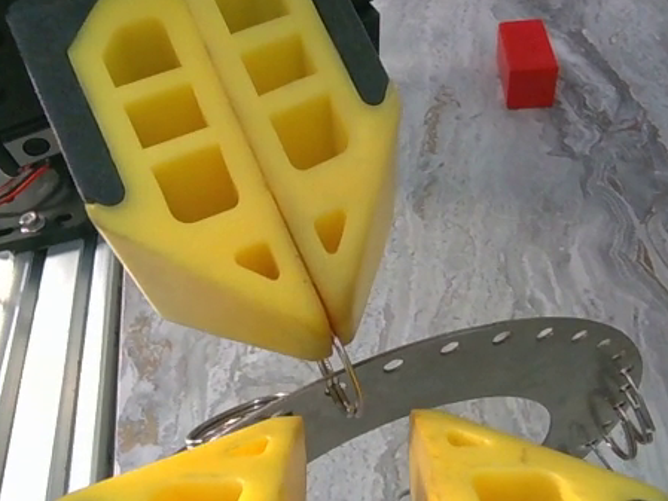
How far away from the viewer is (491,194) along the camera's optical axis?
32.1cm

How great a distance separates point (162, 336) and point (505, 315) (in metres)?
0.165

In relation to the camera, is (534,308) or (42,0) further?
(534,308)

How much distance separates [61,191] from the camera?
36.5cm

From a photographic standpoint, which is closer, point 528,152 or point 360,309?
point 360,309

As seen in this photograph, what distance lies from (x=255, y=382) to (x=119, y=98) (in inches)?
7.83

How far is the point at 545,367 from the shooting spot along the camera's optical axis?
0.443ft

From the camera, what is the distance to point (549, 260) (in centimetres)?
28.6

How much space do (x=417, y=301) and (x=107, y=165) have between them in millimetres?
215

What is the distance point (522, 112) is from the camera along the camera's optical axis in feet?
1.188

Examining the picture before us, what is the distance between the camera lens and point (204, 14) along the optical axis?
0.090 metres

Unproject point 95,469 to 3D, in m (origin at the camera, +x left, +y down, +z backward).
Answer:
(0.101, 0.093, -0.253)

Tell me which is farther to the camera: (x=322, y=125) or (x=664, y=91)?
(x=664, y=91)

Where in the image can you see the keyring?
[499, 354]

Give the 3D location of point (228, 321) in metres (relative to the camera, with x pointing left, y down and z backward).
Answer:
(0.016, 0.011, -0.091)

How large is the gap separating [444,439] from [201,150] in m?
0.054

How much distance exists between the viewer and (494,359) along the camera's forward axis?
12.8 cm

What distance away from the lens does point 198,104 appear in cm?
8.7
